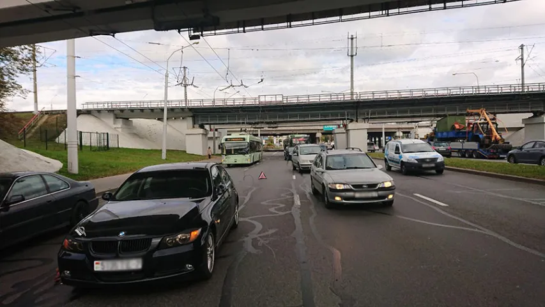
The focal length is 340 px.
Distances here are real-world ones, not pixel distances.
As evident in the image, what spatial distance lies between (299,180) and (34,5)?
1194 centimetres

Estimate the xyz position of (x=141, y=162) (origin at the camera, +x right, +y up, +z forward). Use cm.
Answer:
(-1138, -75, 2992)

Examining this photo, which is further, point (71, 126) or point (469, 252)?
point (71, 126)

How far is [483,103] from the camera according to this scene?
4569cm

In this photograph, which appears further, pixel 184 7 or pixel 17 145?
pixel 17 145

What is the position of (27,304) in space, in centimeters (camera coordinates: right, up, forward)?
(-265, -163, 373)

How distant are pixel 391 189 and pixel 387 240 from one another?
8.52 feet

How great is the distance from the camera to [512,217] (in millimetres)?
7250

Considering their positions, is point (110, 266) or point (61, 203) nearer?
point (110, 266)

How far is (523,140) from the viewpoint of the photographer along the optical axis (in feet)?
187

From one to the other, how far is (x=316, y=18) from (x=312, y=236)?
8.61m

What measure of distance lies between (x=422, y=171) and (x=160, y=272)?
17.2m

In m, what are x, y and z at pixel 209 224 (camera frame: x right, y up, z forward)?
(-0.79, -0.89, 4.32)

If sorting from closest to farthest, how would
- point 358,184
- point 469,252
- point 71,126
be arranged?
point 469,252, point 358,184, point 71,126

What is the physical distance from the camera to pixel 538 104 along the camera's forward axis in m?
45.2

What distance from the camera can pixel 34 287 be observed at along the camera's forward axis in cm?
420

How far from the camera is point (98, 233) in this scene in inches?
150

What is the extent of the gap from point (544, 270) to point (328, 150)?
22.8 ft

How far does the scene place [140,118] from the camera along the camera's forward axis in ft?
173

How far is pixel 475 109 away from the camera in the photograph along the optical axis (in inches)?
1812

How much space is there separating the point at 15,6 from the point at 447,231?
12.0 meters

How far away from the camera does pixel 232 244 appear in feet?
19.0

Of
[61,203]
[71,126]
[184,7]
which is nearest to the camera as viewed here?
[61,203]
